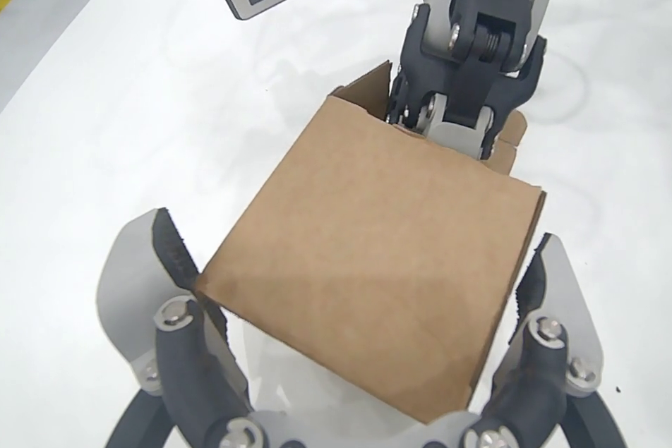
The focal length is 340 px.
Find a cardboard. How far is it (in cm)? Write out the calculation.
Position in the image: (378, 252)
Endpoints: (283, 159), (510, 292)
Apparent span = sqrt((510 - 283)**2 + (292 - 159)**2) = 263 px
True span ~ 8.0 cm
Depth = focal length * true span / apparent span = 340 * 8.0 / 263 = 10.3 cm
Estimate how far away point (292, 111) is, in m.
0.220
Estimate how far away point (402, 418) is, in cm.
15.1
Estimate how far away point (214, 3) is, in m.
0.262
